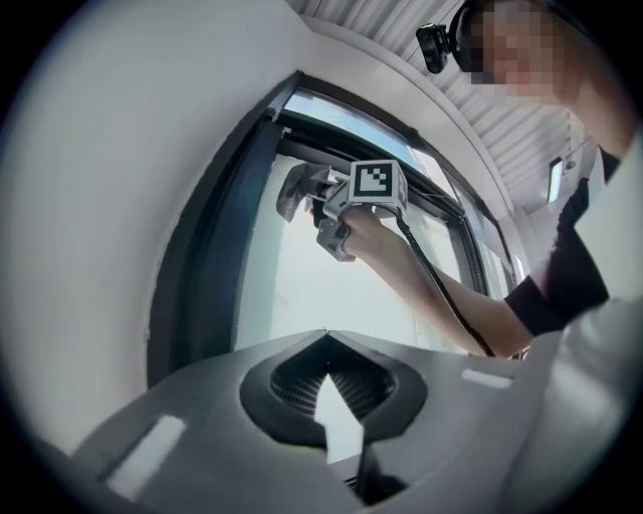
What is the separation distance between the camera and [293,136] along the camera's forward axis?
0.289 m

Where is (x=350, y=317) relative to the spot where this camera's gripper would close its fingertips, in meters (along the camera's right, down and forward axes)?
(0.044, 0.069, 0.171)

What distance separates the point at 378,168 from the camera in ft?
0.594

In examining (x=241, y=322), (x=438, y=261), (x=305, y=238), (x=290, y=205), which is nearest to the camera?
(x=241, y=322)

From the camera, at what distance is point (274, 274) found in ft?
0.843

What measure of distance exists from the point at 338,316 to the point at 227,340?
194mm

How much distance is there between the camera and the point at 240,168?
21.6cm

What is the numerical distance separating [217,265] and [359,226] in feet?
0.625

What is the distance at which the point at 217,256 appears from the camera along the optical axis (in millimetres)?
155

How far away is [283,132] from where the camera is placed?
27.6 centimetres

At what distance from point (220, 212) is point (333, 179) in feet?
1.036

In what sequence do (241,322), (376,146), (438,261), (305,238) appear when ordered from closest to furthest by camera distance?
(241,322) < (305,238) < (376,146) < (438,261)

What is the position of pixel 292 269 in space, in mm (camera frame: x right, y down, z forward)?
(-56, 26, 272)

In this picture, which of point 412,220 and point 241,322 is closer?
point 241,322

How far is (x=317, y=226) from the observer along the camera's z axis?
0.281 metres

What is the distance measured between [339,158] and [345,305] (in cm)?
37.8

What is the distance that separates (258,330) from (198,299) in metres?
0.114

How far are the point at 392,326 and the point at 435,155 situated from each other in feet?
5.082

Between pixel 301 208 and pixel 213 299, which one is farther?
pixel 301 208

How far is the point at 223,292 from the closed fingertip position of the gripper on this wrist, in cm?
12.1

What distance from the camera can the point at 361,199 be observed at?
193 mm

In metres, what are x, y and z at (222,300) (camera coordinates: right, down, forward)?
(-0.107, 0.048, 0.141)

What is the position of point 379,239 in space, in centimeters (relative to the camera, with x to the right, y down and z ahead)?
(7.7, -2.2, 20.1)

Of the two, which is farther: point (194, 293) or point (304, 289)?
point (304, 289)

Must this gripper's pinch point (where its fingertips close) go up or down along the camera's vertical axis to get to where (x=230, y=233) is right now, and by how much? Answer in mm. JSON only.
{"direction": "up", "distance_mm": 81}

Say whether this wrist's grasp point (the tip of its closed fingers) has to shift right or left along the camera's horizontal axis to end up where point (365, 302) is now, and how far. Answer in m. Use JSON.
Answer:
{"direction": "right", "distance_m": 0.080}

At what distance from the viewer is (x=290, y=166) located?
0.362 m
